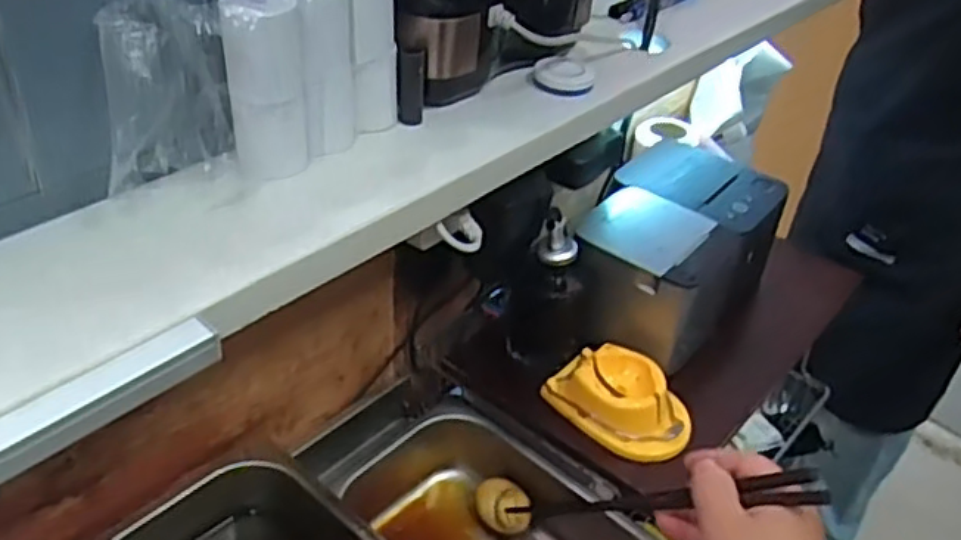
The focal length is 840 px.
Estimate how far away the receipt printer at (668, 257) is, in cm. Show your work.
Edge pixels: (700, 147), (632, 349)
Physical size across the line of sight ≈ 19.6 cm
Size in the image = sqrt((700 - 632)^2 + (349 - 147)^2) = 213 px
Distance from the camera = focal length * physical size / size in the image = 840 * 19.6 / 213 = 77.3 cm
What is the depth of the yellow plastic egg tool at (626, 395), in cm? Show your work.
Edge pixels: (570, 360), (684, 450)
Physical size across the line of sight ≈ 11.7 cm
Size in the image = sqrt((684 - 570)^2 + (450 - 360)^2) = 145 px
Distance from the camera = focal length * physical size / size in the image = 840 * 11.7 / 145 = 67.8 cm
